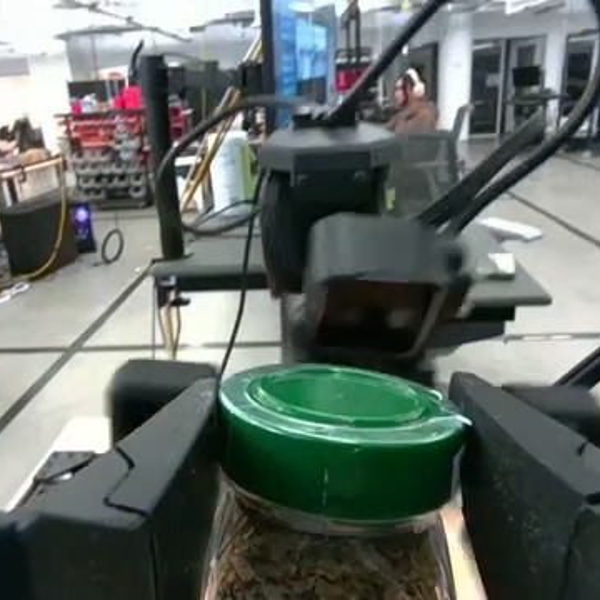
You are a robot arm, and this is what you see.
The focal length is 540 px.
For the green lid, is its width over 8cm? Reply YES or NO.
NO

